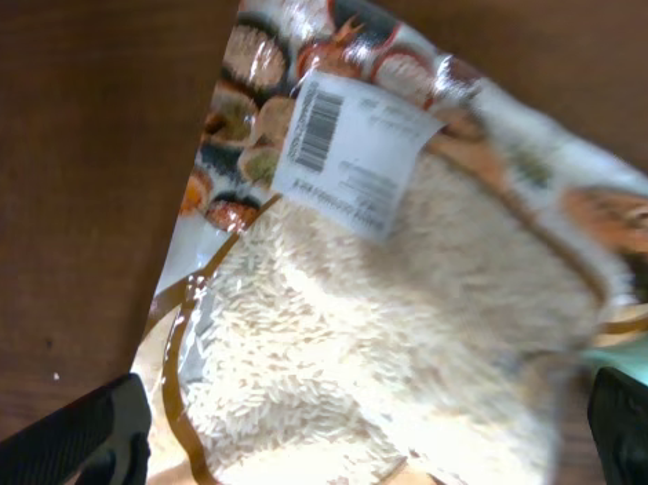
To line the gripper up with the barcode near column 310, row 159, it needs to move 0.017 m left.
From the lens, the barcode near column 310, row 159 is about 0.130 m away.
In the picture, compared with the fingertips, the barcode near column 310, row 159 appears higher.
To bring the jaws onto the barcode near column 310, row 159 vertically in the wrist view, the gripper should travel 0.036 m up.
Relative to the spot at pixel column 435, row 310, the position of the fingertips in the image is lower.
